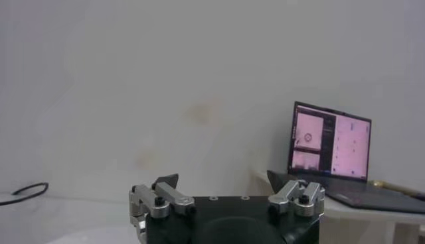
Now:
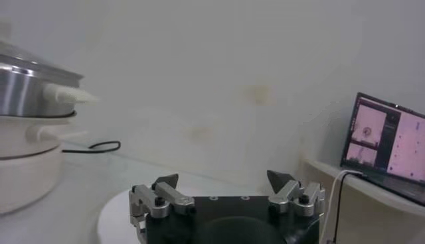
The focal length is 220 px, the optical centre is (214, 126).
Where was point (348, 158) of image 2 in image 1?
[293, 166]
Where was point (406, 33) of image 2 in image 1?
[330, 43]
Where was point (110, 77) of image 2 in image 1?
[35, 112]
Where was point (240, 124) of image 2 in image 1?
[185, 146]
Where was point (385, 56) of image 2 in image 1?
[316, 64]
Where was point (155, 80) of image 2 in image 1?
[87, 110]
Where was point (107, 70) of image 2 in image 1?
[30, 105]
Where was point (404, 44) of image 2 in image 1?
[330, 52]
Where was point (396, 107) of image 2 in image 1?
[330, 111]
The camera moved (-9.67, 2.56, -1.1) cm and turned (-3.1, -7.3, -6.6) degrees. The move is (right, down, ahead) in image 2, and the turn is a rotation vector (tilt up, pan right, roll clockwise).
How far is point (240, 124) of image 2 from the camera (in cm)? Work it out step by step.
In image 1: (185, 146)
Lens distortion: small
With the camera's turn undone = (185, 146) rotated by (3.1, 7.3, 6.6) degrees = (212, 132)
Shift in x = 212 - 240 = -28 px
Pixels from centre = 212 - 214 = -2 px
Depth = (focal length * move right - pixels from centre * move ahead) / shift = (220 * (-9.67) - (-2) * (-1.1)) / (-28) = (-2127.4 - 2.2) / (-28) = -2129.6 / (-28) = 76.1 cm
